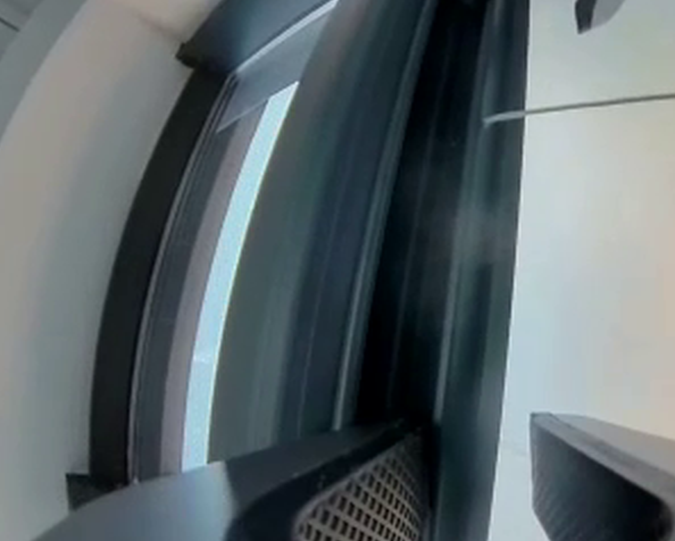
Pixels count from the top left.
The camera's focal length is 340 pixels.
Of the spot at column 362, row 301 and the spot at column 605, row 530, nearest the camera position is the spot at column 605, row 530.
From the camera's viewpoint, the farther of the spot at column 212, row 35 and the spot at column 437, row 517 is the spot at column 212, row 35.
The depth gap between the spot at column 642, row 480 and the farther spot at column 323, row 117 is 7.7 cm.
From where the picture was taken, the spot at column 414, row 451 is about 9.9 cm away.
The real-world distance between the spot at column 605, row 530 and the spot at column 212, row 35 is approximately 87.5 cm.
